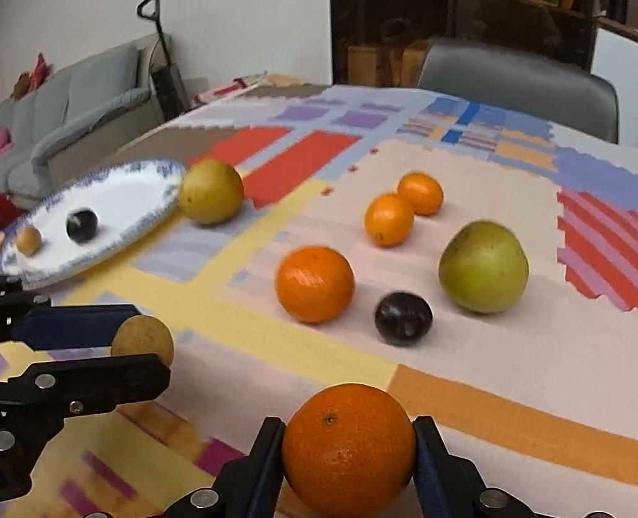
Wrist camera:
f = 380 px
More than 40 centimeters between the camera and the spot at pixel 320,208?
No.
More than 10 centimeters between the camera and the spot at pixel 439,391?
Yes.
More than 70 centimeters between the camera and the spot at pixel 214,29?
Yes.
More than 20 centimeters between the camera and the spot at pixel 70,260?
Yes.
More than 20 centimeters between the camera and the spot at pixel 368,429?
No.
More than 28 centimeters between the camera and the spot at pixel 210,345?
No.
